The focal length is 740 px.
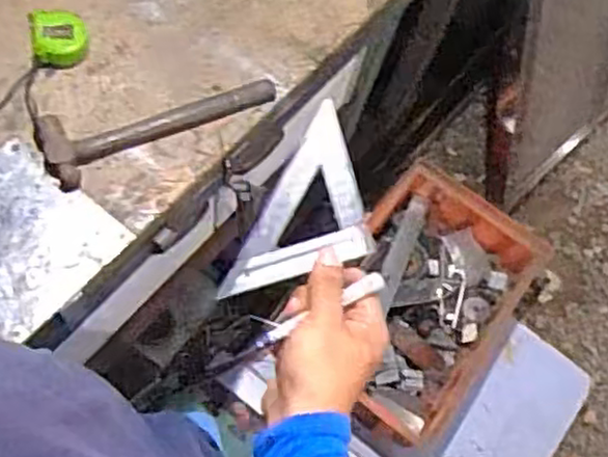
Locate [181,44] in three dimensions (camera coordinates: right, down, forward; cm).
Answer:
(-15.7, -23.5, 96.1)

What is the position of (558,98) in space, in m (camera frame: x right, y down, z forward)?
(0.722, -0.369, 2.086)

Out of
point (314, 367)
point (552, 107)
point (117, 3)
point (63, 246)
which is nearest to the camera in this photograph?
point (314, 367)

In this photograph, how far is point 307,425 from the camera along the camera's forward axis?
0.499 metres

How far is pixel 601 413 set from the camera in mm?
1701

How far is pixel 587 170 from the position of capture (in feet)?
6.453

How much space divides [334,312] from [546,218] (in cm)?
153.7

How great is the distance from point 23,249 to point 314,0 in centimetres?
50.1

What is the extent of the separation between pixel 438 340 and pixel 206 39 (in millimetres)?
968

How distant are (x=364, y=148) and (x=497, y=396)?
71.5 cm

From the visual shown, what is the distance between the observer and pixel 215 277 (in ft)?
5.056

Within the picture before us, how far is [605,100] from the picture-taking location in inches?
80.12

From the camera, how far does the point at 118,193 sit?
874 mm

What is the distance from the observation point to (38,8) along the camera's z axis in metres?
0.924

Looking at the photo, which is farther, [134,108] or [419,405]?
[419,405]

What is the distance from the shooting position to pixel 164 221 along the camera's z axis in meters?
0.888

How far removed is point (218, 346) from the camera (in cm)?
160.0

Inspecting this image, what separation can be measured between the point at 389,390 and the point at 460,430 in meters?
0.205

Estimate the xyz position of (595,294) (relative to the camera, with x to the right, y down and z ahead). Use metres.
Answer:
(0.726, 0.164, 1.825)

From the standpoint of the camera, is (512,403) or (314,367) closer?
(314,367)

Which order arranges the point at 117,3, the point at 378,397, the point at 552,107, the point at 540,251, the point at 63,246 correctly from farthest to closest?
the point at 552,107, the point at 540,251, the point at 378,397, the point at 117,3, the point at 63,246

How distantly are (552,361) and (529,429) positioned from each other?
18.3 centimetres

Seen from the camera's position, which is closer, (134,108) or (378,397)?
(134,108)
